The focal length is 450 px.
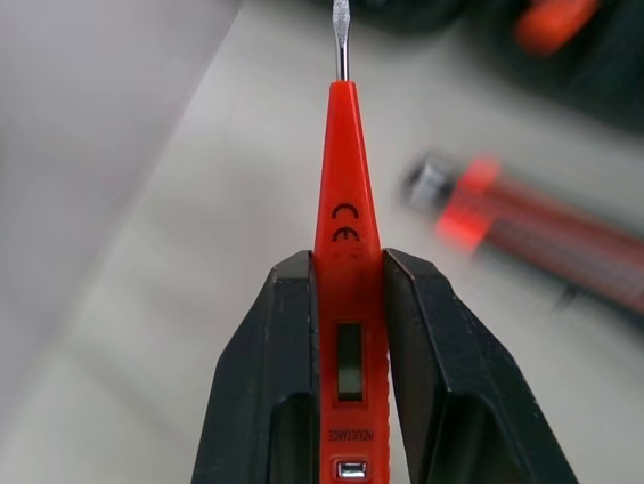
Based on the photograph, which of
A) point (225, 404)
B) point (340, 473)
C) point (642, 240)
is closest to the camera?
point (225, 404)

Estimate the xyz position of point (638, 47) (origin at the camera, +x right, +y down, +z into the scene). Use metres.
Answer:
(0.109, -0.067, 0.157)

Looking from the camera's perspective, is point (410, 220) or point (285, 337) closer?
point (285, 337)

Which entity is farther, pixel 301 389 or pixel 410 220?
pixel 410 220

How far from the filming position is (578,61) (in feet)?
0.541

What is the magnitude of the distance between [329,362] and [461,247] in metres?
0.088

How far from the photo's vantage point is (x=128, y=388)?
0.165 metres

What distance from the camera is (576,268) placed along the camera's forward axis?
0.508 ft

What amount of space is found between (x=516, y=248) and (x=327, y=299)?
9.5cm

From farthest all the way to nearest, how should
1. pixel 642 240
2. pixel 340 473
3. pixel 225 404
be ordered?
pixel 642 240 > pixel 340 473 > pixel 225 404

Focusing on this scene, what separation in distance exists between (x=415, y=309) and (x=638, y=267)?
0.377 feet

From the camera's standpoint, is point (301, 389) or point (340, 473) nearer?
point (301, 389)

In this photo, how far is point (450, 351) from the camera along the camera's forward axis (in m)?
0.066

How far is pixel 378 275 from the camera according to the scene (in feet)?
0.313

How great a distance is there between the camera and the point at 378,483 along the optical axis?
0.093 metres

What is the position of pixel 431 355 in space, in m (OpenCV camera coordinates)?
(0.016, 0.016, 0.066)

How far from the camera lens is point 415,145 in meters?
0.170

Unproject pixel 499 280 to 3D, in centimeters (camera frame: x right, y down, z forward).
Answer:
(6.2, 1.3, 15.9)

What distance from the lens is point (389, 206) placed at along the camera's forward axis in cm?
16.8

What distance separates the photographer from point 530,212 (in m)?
0.160

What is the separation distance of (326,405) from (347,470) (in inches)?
0.55

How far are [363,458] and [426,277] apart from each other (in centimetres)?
4.1

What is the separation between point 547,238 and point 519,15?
8.4cm
